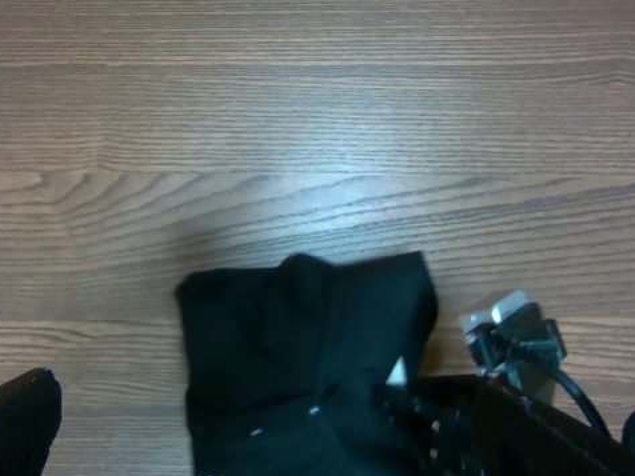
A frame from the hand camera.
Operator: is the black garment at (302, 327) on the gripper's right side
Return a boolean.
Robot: true
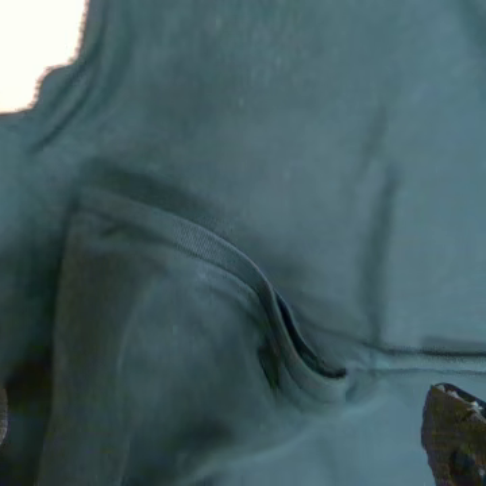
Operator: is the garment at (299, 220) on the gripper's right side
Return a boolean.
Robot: true
